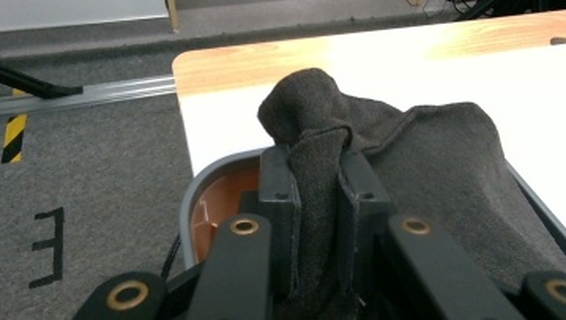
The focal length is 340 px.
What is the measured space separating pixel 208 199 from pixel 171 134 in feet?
3.123

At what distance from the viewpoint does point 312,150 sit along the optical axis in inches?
3.79

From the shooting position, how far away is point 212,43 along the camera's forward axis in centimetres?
133.9

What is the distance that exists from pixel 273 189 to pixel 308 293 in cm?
2.9

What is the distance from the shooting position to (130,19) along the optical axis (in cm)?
125.5

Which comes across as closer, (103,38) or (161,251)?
(161,251)

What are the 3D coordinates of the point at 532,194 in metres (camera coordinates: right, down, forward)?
(0.140, 0.019, 0.195)

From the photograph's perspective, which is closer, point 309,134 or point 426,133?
point 309,134

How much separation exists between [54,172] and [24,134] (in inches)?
7.51

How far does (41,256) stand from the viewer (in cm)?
82.1

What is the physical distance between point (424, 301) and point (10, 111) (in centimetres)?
135.7

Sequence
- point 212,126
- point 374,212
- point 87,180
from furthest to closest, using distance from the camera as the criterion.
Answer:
point 87,180 → point 212,126 → point 374,212

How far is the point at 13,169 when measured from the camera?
946mm

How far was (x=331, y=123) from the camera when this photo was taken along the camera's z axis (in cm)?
10.7

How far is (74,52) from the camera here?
1.226 metres

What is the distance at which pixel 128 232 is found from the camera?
0.878m

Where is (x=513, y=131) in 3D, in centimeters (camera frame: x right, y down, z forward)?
(23.7, -2.9, 35.5)

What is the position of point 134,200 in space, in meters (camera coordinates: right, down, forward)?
(-0.409, 0.113, 0.931)

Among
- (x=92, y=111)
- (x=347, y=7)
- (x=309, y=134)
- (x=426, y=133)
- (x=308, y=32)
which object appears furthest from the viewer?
(x=347, y=7)

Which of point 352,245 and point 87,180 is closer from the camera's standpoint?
point 352,245

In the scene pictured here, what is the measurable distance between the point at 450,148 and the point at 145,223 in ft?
2.906

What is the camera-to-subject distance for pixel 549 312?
5.4 centimetres

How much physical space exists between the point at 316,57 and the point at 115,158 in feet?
2.634
